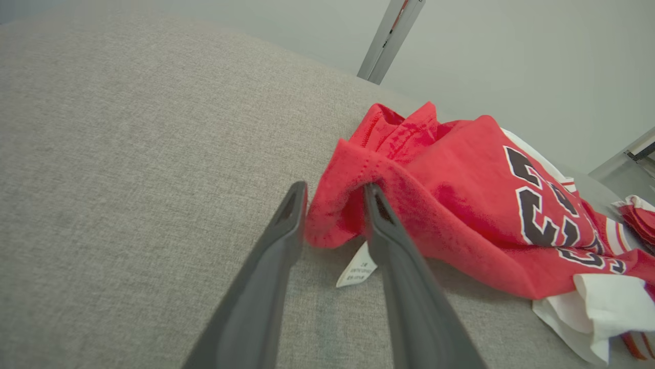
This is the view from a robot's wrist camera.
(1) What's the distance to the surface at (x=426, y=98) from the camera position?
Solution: Approximately 74.1 centimetres.
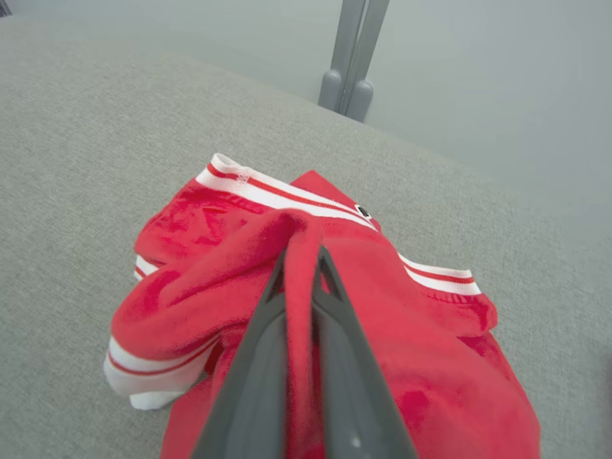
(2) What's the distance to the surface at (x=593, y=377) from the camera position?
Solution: Approximately 23.5 centimetres.
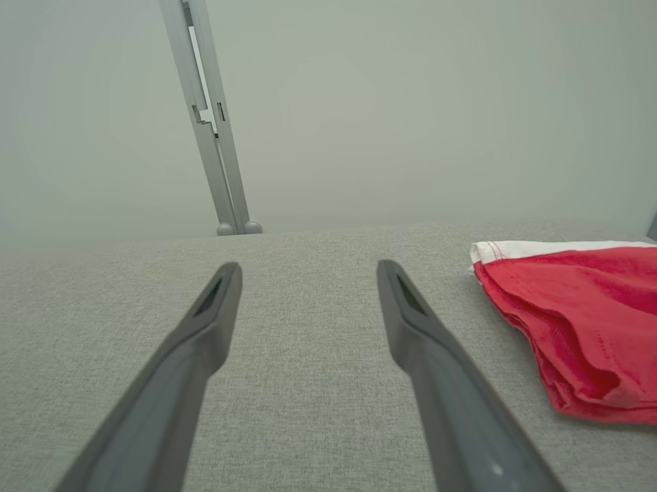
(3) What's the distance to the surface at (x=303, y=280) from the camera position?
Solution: Approximately 33.6 centimetres.
